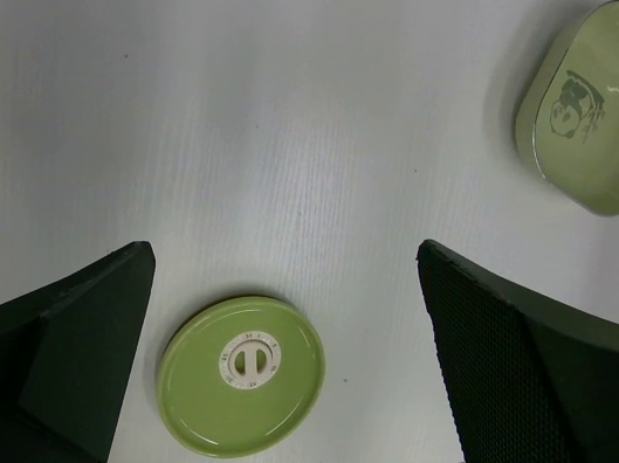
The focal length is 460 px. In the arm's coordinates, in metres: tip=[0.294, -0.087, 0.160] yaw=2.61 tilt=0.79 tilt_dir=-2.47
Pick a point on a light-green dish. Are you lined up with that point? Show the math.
Light-green dish: at (227, 409)
Going straight down, the gripper lands at: (206, 193)
Offset right in the picture ≈ 0.009 m
Offset up in the picture ≈ -0.150 m
Picture right, in the arm's axes = (cos(yaw), sin(yaw)) = (cos(2.61), sin(2.61)) = (-0.862, 0.507)
Picture up, in the arm's axes = (-sin(yaw), cos(yaw)) = (-0.507, -0.862)
Move = offset right × picture right + offset up × picture up = 0.009 × (-0.862, 0.507) + (-0.150) × (-0.507, -0.862) = (0.068, 0.134) m
Goal = tip + move = (0.294, -0.087) + (0.068, 0.134) = (0.362, 0.047) m
Distance to move = √(0.068² + 0.134²) = 0.150 m
Lined up (within 0.02 m)? 0.150 ≥ 0.02, so no
